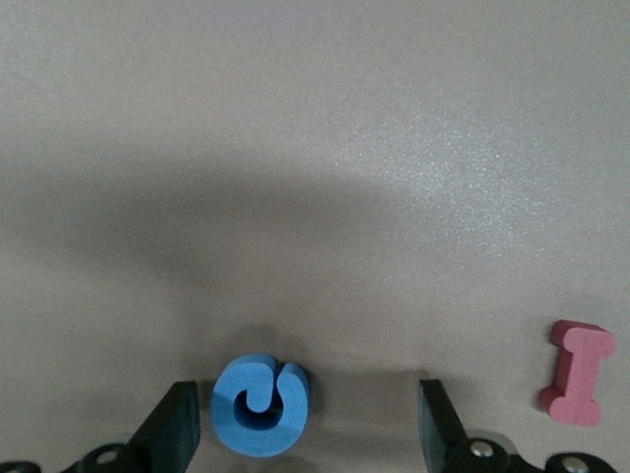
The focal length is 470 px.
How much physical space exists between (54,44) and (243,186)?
0.242 ft

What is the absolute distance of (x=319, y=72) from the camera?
14.5cm

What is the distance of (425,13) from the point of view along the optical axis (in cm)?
14.2

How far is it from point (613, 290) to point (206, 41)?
6.09 inches

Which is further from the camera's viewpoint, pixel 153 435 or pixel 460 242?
pixel 460 242

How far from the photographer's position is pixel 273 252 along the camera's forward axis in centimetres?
15.1

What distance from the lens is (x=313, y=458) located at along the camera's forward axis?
0.517 ft

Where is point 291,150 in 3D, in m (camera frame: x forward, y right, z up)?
(0.148, -0.007, 0.027)

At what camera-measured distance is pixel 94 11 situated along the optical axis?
0.479 ft

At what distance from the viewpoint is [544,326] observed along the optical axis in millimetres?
150

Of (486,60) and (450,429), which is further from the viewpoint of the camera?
(486,60)

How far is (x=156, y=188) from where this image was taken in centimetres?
15.1

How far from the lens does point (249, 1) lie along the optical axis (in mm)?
144

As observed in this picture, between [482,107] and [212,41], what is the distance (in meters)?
0.088

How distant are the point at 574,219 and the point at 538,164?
0.071 feet

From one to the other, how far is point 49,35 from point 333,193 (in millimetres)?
102

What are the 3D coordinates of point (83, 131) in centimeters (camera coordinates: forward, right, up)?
(15.0, -7.3, 3.4)

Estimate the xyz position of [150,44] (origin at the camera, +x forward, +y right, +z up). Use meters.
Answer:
(0.146, -0.052, 0.060)

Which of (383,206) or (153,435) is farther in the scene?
(383,206)

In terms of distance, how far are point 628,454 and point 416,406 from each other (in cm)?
7.5

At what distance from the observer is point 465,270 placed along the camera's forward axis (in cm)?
14.9
